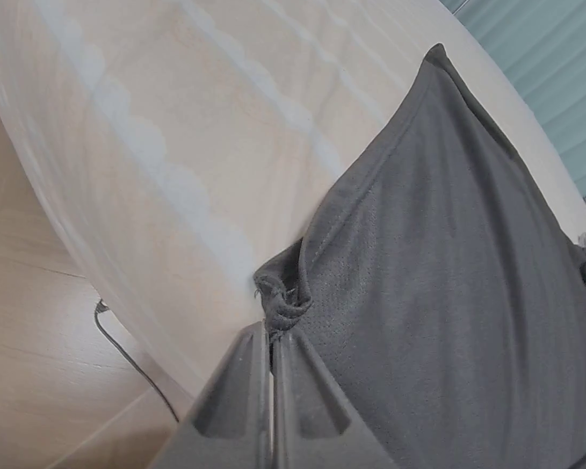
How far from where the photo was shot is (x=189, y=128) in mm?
112

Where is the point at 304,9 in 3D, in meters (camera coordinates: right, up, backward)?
(0.013, 0.194, -0.194)

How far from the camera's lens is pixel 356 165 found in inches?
5.96

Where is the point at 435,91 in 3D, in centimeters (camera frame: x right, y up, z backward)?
(15.4, 14.6, -25.3)

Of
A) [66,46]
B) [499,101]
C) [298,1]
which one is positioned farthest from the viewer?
[499,101]

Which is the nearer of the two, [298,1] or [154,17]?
[154,17]

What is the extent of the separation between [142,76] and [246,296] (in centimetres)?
11.1

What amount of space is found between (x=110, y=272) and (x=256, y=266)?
0.106 meters

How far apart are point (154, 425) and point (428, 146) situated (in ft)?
1.767

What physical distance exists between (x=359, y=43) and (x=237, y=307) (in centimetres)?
24.8

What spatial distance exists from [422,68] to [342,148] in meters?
0.215

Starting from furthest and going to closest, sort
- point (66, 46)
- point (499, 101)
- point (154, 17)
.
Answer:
1. point (499, 101)
2. point (154, 17)
3. point (66, 46)

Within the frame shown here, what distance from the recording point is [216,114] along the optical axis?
0.392ft

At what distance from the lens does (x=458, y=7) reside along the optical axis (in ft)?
3.401

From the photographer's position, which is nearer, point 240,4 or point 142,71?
point 142,71

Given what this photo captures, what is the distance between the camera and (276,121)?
0.135 m

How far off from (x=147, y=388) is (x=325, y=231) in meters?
0.454

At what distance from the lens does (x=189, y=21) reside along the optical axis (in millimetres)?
127

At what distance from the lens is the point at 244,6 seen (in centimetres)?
15.5

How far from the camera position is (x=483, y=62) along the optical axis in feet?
2.058

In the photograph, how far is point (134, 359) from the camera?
1.330ft

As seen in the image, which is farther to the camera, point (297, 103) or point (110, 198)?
point (297, 103)

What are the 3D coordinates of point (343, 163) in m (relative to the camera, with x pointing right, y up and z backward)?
(0.028, 0.039, -0.148)
